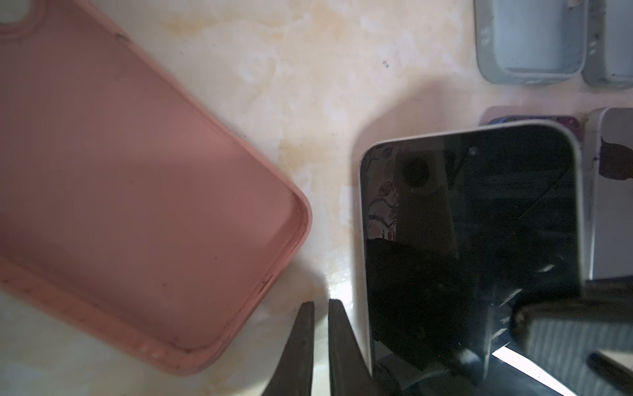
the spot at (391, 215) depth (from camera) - 92 millimeters
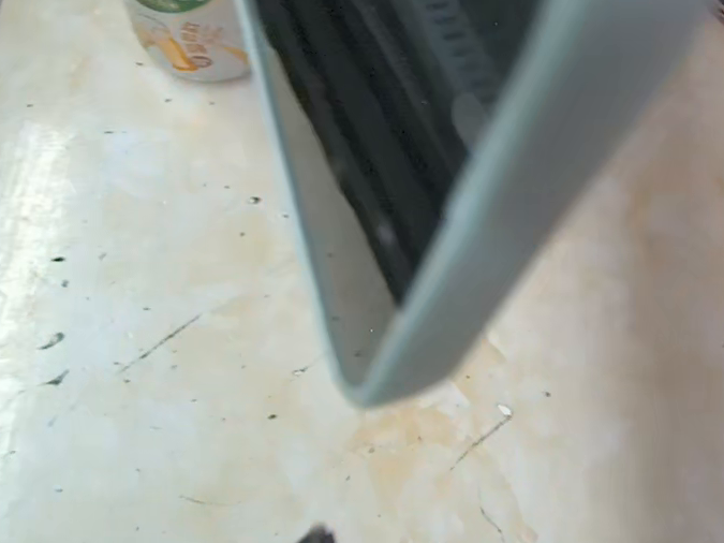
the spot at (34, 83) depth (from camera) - 360 millimeters
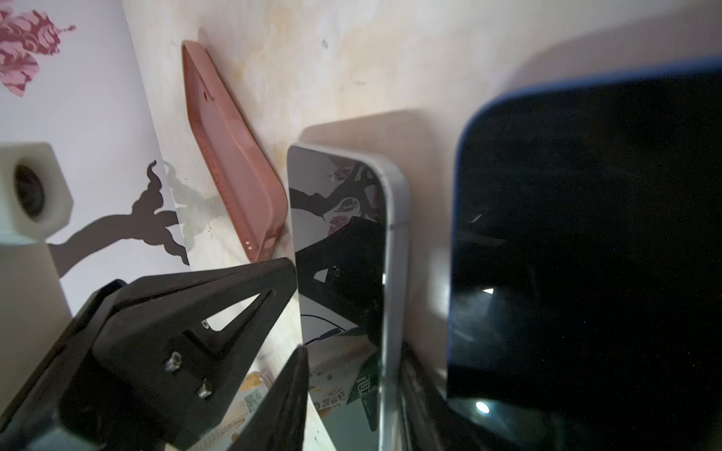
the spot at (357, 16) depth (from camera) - 76 millimeters
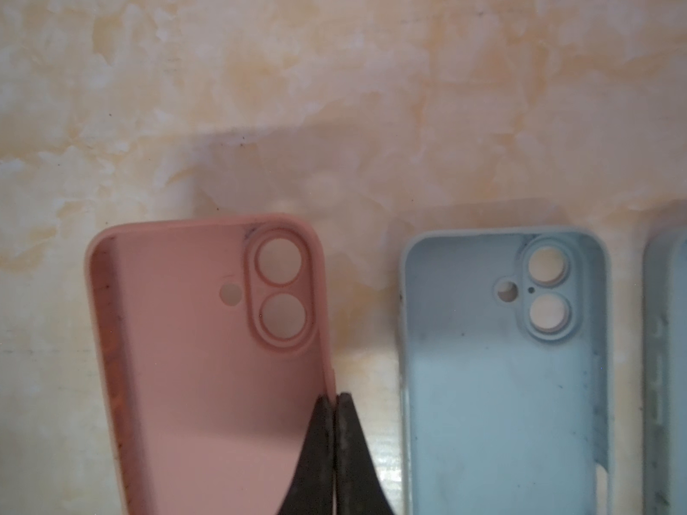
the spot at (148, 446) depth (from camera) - 100 millimeters
